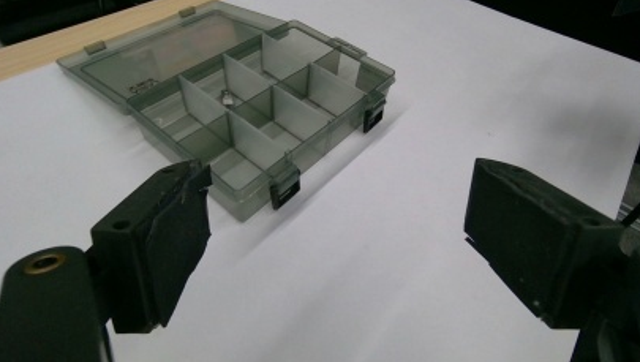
Of the point at (504, 190) and the point at (0, 68), the one sitting further away is the point at (0, 68).
Of the point at (33, 351) and the point at (301, 185), the one sitting further away is the point at (301, 185).
Of the point at (308, 21) and the point at (225, 187), the one sitting further away is the point at (308, 21).
In this image, the depth of the point at (421, 297) is roughly 230 mm.
The vector from the point at (33, 351) to the point at (421, 297) has a length of 219 mm.
